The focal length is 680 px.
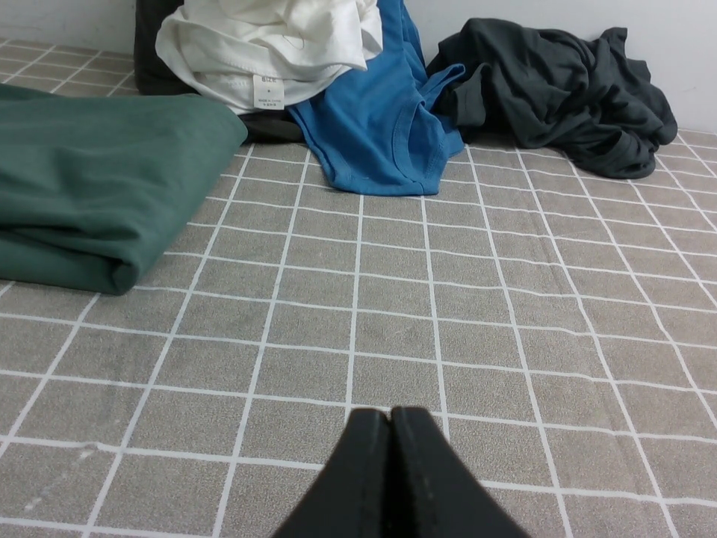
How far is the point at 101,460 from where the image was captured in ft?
0.980

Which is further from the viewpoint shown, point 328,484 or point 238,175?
point 238,175

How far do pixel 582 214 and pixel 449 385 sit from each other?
0.273 meters

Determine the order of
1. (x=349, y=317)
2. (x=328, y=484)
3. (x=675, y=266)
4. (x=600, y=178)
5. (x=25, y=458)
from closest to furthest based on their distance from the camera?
1. (x=328, y=484)
2. (x=25, y=458)
3. (x=349, y=317)
4. (x=675, y=266)
5. (x=600, y=178)

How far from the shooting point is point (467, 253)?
1.609 ft

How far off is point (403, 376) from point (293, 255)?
13.1 centimetres

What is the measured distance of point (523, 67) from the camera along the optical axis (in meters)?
0.633

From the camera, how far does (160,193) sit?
42.1 cm

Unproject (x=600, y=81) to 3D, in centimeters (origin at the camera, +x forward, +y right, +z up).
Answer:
(65.1, 23.2, 18.0)

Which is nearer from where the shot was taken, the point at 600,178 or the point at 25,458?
the point at 25,458

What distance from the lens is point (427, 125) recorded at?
590mm

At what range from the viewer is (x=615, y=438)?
349mm

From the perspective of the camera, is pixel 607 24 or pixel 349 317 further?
pixel 607 24

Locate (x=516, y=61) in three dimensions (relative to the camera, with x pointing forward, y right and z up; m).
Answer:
(0.627, 0.146, 0.191)

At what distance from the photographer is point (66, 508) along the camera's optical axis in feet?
0.910

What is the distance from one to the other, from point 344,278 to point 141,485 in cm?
19.4

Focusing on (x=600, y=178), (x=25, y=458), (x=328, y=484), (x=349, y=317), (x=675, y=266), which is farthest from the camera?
(x=600, y=178)

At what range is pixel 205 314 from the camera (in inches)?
15.40

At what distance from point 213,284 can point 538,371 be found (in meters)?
0.201

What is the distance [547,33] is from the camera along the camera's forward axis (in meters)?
0.654

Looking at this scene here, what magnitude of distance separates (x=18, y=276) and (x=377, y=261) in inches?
8.69

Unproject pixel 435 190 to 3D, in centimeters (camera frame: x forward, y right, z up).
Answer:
(57.1, 6.5, 6.6)

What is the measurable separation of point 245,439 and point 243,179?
0.895ft
